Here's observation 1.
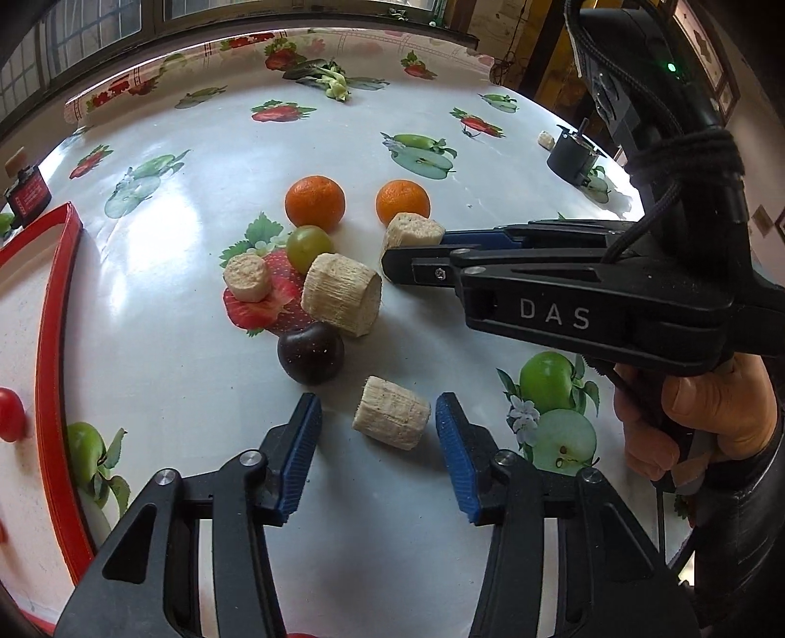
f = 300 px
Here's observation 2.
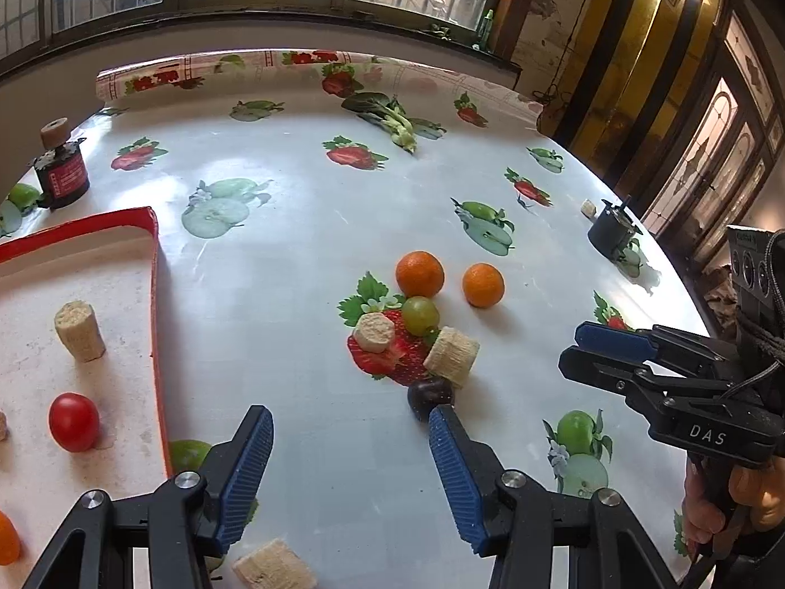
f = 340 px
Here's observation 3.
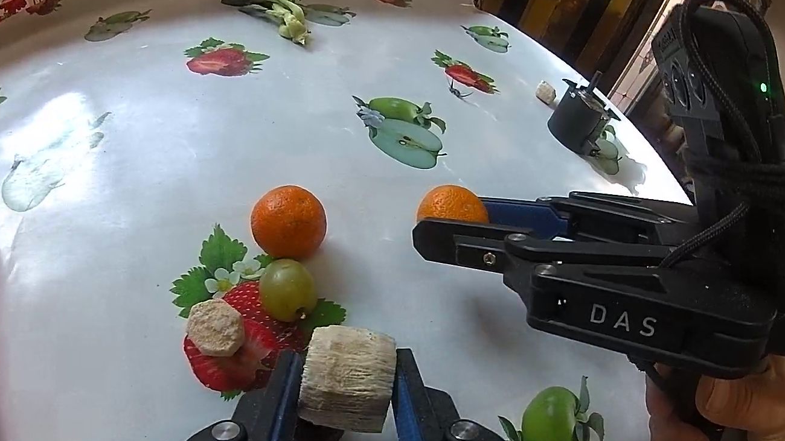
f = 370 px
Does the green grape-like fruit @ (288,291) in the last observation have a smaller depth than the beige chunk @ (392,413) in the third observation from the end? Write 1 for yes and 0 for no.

0

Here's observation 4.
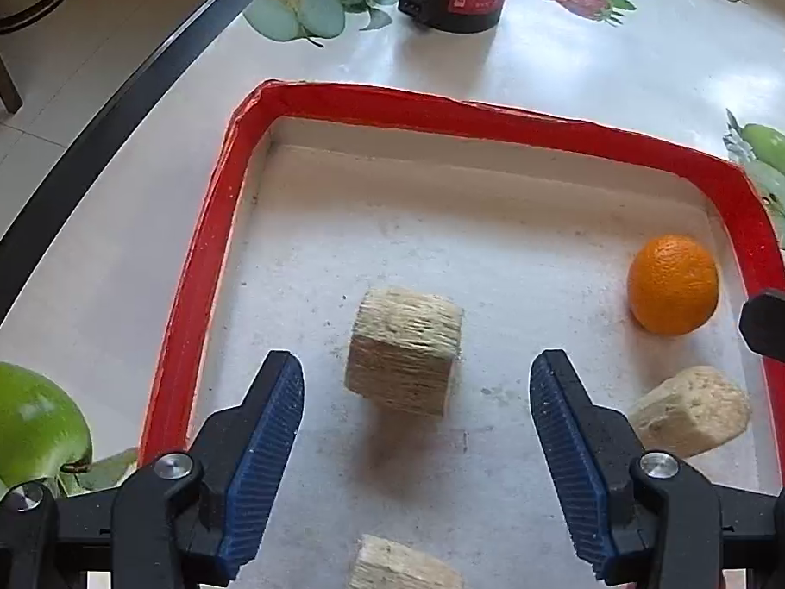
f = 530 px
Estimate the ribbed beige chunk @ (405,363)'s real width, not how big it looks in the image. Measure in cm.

2.7

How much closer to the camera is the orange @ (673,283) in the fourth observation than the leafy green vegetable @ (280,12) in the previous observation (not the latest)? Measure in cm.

17.3

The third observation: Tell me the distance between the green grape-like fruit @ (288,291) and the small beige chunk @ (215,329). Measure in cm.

3.5

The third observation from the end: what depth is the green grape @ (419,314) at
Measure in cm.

22.3

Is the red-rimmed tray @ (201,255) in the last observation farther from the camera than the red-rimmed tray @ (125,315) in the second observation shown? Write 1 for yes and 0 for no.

0

